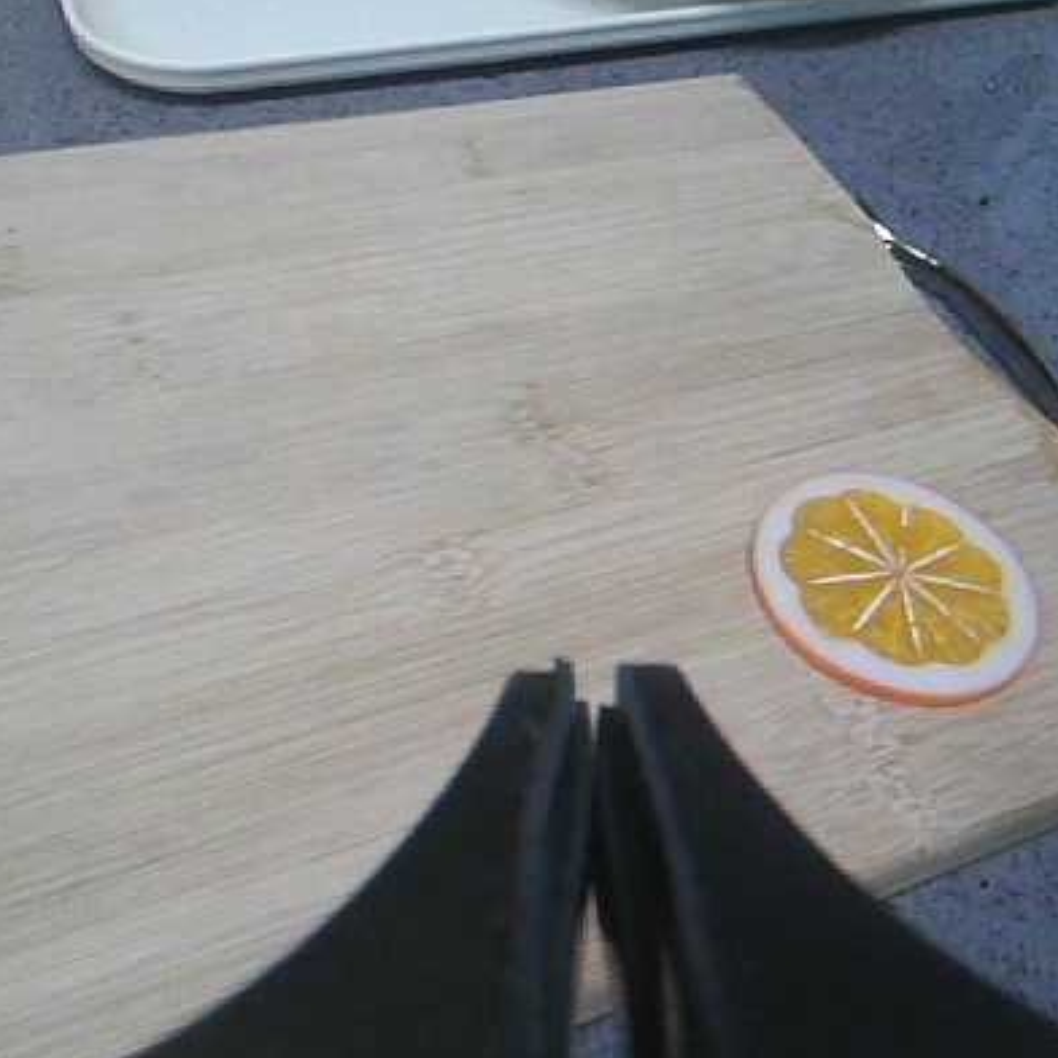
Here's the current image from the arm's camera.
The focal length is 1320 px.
(1) Measure the straight-line distance from the orange at (881, 576) to the wooden cutting board at (174, 473). No need to be exact.
Solution: The distance is about 14 cm.
(2) Width of the orange at (881, 576) please. No need to be exact.
Solution: Around 6 cm, I'd say.
(3) Tell me the distance from the viewpoint to the wooden cutting board. No need to be exact.
Solution: It's 27 cm away.
